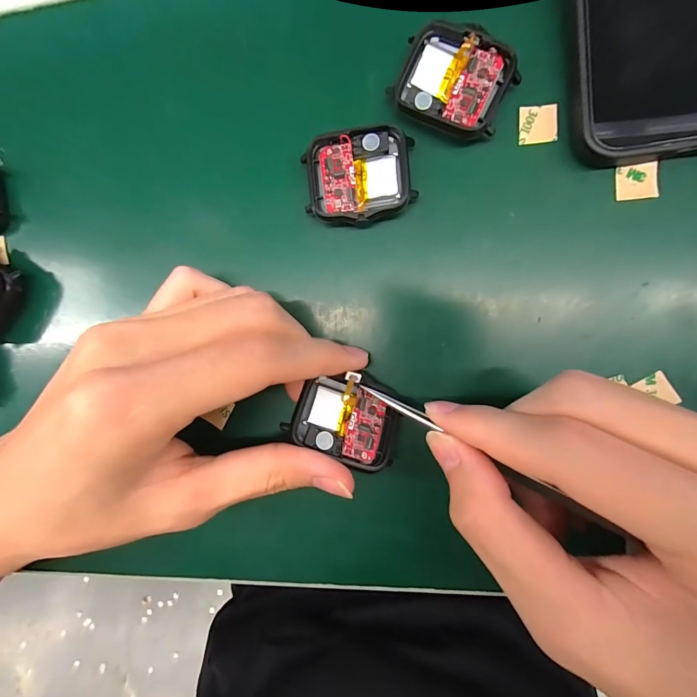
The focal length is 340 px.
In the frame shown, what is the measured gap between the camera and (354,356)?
14.3 centimetres

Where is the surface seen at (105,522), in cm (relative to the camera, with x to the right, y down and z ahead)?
(-8.4, 6.0, 11.6)

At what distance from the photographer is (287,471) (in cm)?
12.6

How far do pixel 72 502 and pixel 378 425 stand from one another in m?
0.11

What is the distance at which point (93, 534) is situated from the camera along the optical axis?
118mm

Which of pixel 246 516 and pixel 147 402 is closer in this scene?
pixel 147 402

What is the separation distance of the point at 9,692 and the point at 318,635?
1597mm

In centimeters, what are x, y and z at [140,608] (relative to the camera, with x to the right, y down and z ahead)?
(-61.7, 77.1, 100.2)

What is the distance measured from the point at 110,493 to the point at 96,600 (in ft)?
4.51

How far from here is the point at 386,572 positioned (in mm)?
164

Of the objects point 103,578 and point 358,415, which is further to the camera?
point 103,578

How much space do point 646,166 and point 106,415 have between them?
0.22 meters

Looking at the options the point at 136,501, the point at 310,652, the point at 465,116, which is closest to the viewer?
the point at 136,501

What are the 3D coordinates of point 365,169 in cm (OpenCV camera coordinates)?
(0.7, -7.9, 14.9)

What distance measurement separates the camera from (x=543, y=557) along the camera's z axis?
103mm

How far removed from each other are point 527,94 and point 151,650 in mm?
1480

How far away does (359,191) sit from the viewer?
0.15 meters

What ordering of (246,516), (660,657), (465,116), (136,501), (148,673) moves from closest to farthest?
(660,657)
(136,501)
(465,116)
(246,516)
(148,673)

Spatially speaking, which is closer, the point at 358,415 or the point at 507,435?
the point at 507,435

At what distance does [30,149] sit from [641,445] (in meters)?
0.30

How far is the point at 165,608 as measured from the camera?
3.276 ft

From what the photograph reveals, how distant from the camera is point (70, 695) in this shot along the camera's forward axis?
3.428 feet

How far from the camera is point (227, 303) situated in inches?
4.88
